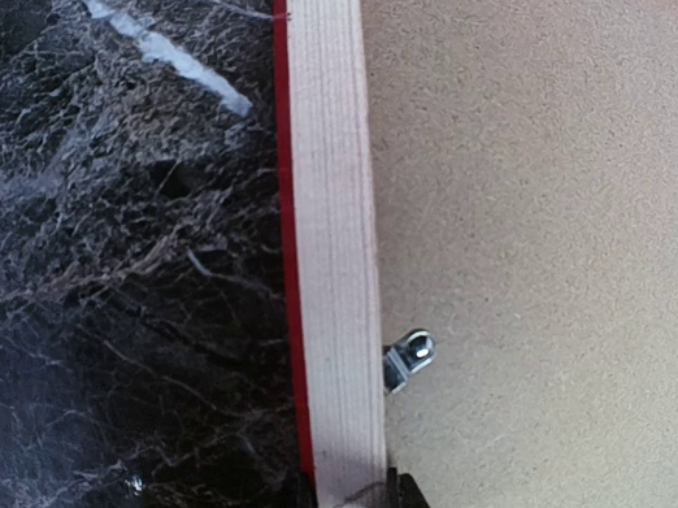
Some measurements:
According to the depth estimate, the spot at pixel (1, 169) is 81 millimetres from the camera.
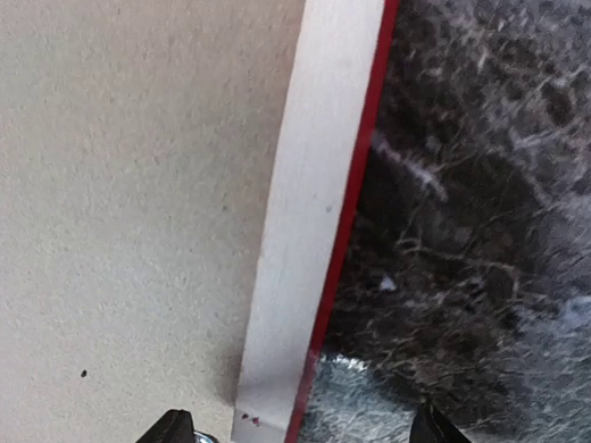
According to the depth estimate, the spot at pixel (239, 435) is 96 millimetres from the camera.
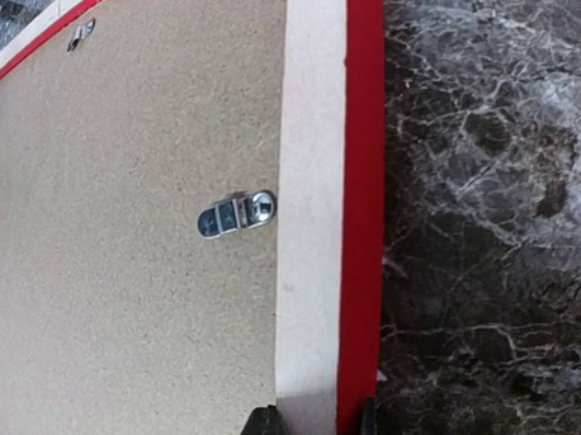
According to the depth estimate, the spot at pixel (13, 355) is 219 millimetres from the camera.
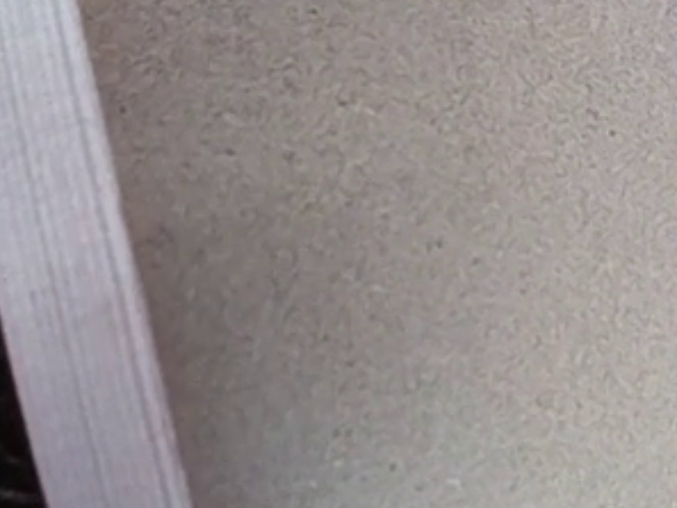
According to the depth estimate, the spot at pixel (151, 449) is 84 millimetres from the camera.
